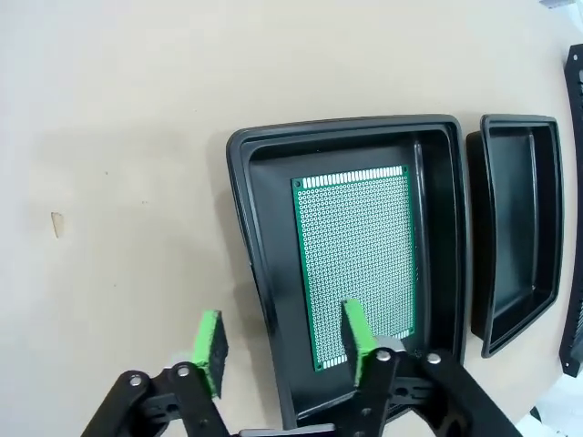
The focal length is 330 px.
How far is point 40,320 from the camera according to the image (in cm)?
12.9

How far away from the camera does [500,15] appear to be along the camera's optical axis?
22.6 cm

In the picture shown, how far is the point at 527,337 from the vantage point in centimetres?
29.2

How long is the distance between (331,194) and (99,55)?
142mm

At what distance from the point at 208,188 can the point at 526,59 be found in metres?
0.332

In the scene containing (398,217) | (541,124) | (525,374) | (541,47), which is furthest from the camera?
(525,374)

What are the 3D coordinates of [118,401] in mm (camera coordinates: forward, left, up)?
(78, 51, -53)

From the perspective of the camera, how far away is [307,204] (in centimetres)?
17.3

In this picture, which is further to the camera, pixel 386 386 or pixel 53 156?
pixel 53 156

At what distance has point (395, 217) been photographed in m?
0.195

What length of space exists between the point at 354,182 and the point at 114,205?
0.416 ft

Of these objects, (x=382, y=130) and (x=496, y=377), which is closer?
(x=382, y=130)

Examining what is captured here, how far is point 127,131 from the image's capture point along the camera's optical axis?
0.138 metres

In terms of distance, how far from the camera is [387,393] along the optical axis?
0.257ft

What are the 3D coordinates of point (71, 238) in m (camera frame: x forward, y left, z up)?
(0.133, 0.104, -0.008)

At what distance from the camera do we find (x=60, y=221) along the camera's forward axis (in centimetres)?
13.0

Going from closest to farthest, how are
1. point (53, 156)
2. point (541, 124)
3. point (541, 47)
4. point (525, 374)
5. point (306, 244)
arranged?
point (53, 156) < point (306, 244) < point (541, 124) < point (541, 47) < point (525, 374)

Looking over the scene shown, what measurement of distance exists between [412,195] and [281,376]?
0.132m

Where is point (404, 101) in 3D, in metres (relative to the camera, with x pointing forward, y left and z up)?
(0.190, -0.072, 0.076)

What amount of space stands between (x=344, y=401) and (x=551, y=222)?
0.251 m

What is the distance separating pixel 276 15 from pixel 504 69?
214 millimetres

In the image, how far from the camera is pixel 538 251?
264 millimetres

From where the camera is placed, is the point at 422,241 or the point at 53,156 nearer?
the point at 53,156
